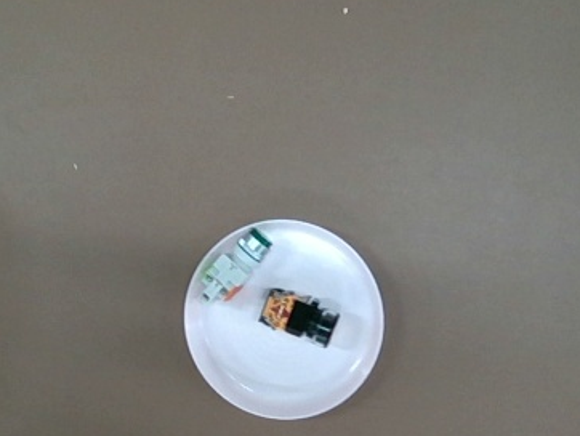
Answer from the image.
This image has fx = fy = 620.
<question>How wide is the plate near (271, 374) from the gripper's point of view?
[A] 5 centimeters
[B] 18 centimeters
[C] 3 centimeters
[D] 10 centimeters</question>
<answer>[B]</answer>
